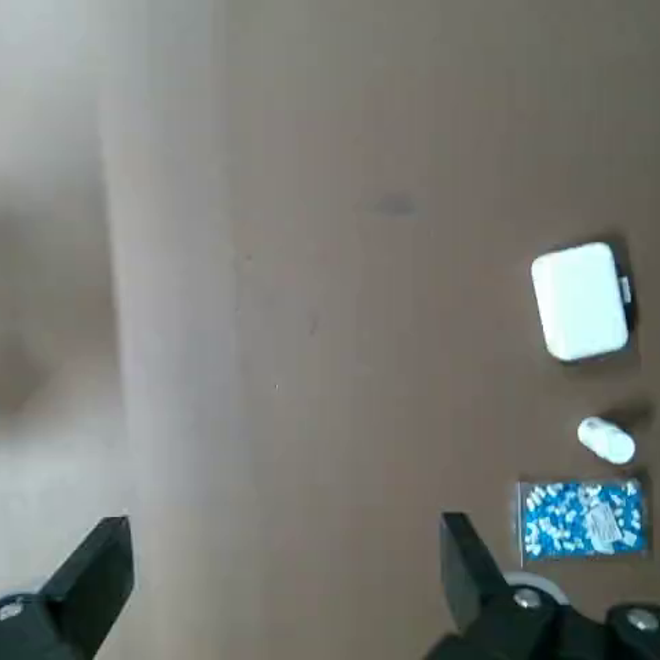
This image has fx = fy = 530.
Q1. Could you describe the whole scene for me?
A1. A black gripper's fingers reach in from the bottom of the view over a plain brown surface. On the right are a white rounded box-like object, a small white cylindrical item and a clear packet full of blue and white pieces. The rest of the surface is mostly empty, with a paler area on the left.

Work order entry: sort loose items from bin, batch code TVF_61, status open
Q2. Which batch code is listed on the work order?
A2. TVF_61

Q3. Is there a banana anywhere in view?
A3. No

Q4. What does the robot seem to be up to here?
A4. Possibly getting ready to pick up items

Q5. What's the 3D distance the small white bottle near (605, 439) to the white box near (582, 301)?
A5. approx. 13.8cm

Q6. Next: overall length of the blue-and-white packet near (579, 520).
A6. approx. 14.0cm

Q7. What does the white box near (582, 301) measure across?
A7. approx. 10.7cm

